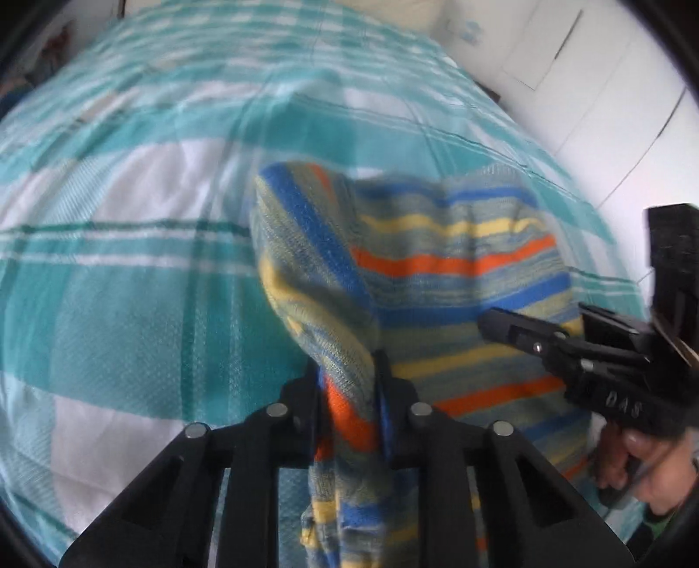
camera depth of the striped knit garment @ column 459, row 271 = 148 mm
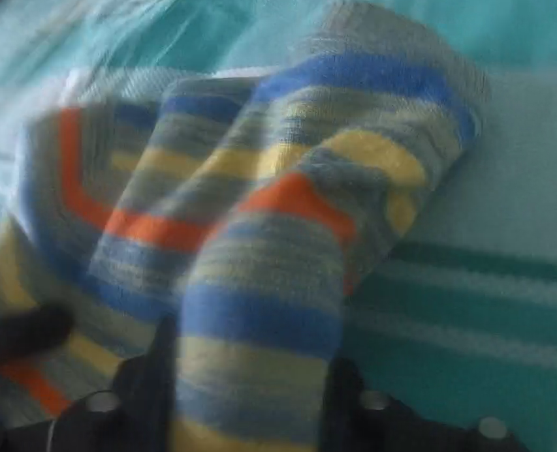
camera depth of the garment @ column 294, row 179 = 94 mm
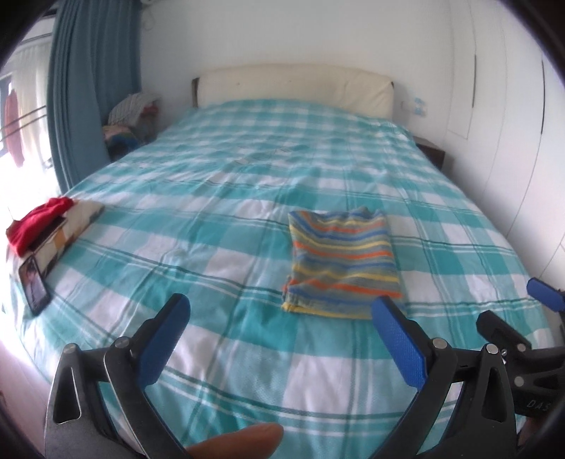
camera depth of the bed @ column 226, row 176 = 660 mm
